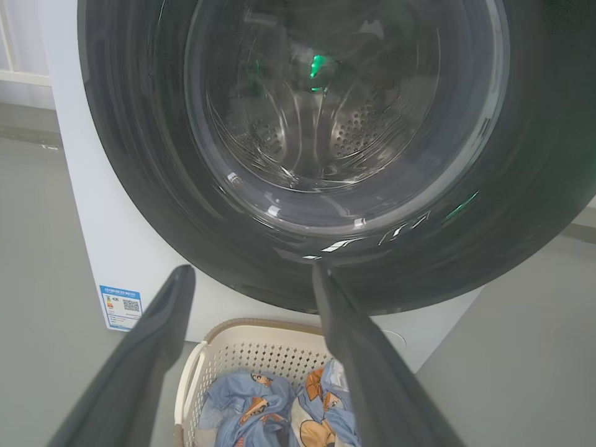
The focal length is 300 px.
(1) How far apart, point to point, are the steel drum at column 300, row 136 and the spot at column 585, row 356?
Solution: In the real scene, the steel drum at column 300, row 136 and the spot at column 585, row 356 are separated by 0.897 m, point to point.
(2) Which one's further back, the spot at column 585, row 356 or the steel drum at column 300, row 136?
Solution: Comparing the steel drum at column 300, row 136 and the spot at column 585, row 356, the more distant object is the spot at column 585, row 356.
(3) I want to know how far the spot at column 30, row 399 is from the camera.
Solution: The spot at column 30, row 399 sits 0.413 m from the camera.
(4) Identify the one closer to the camera: the spot at column 346, row 429 or the spot at column 177, row 78.
Solution: When the spot at column 346, row 429 and the spot at column 177, row 78 are compared by distance to the camera, the closer is the spot at column 177, row 78.
(5) Where along the depth axis is the spot at column 564, row 34, counting from the camera?
Solution: From where the picture was taken, the spot at column 564, row 34 is about 0.276 m away.
(6) What's the camera depth reading for the spot at column 90, row 107?
Solution: Seen from the camera, the spot at column 90, row 107 lies at a depth of 0.296 m.
